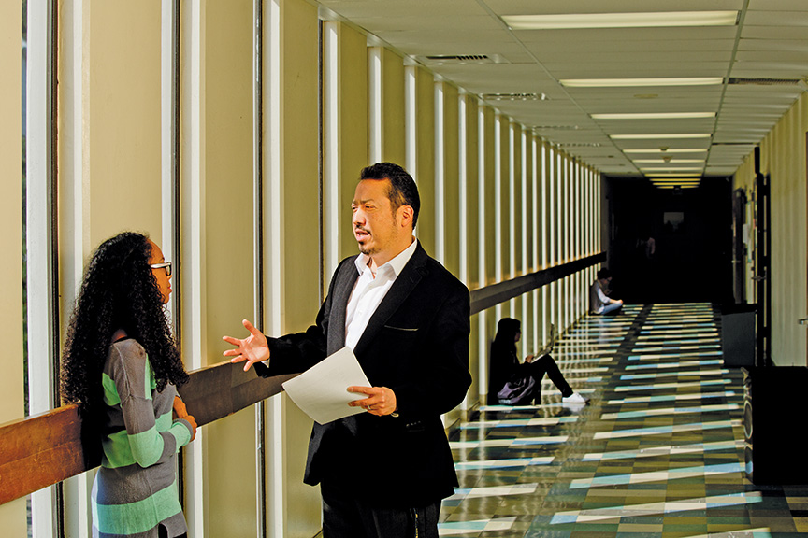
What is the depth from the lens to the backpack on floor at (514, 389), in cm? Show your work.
Opposite edges: (497, 392), (534, 392)
True size across the line of sight: about 36.4 cm
Size in the image = 534 - 497 = 37 px
Focal length: about 930 px
Distance from the camera = focal length * true size / size in the image = 930 * 36.4 / 37 = 914.9 cm
